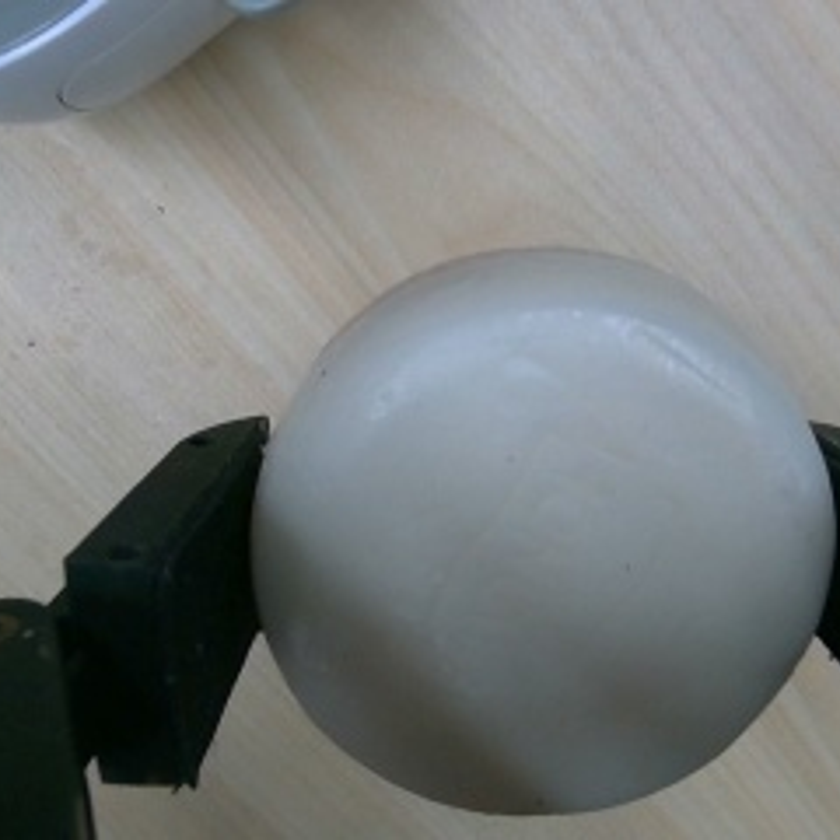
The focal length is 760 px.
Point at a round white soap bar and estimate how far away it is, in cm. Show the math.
Position in the image: (540, 533)
Endpoints: (253, 532), (831, 532)
Span in pixels = 831 − 253 = 578 px
True span ≈ 6.2 cm
Depth = focal length × true span ÷ span in pixels = 760 × 6.2 ÷ 578 = 8.2 cm
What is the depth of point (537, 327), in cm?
7.3
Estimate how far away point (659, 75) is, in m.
0.167
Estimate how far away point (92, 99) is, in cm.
12.5
